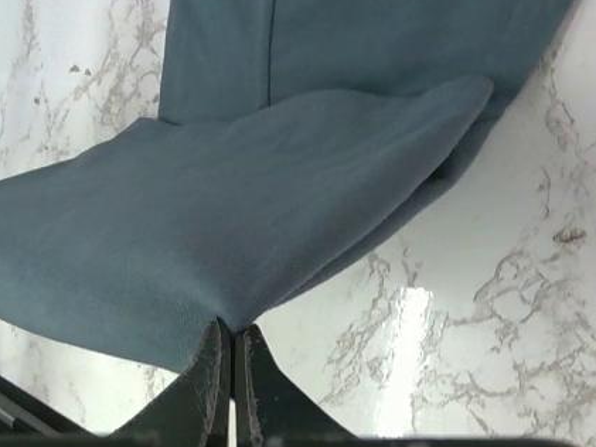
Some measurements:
Prompt: which one closer to camera, the point at x=552, y=350 or the point at x=234, y=77?
Response: The point at x=552, y=350.

Prompt: Where along the depth axis is the point at x=46, y=61, counting from the camera (inches)?
Response: 19.7 inches.

Prompt: Guess how far the point at x=188, y=287 is from the lens. Use inches.
Response: 5.9 inches.

Prompt: How far back from the lens is the point at x=228, y=43 (inches)?
Response: 14.5 inches.

Prompt: Checking: how far is the point at x=27, y=82 from my camera right now (inches)?
Response: 20.3 inches.

Prompt: what is distance of the point at x=140, y=126 to the camera
Use inches.
Response: 16.0 inches.

Prompt: How far would I have to move to get from the point at x=140, y=126 to the point at x=188, y=287 in a straight line (inches)?
Response: 11.2 inches.

Prompt: In three-dimensional space, how far apart are the point at x=552, y=350 and the point at x=234, y=77 (inches)?
Response: 9.6 inches.

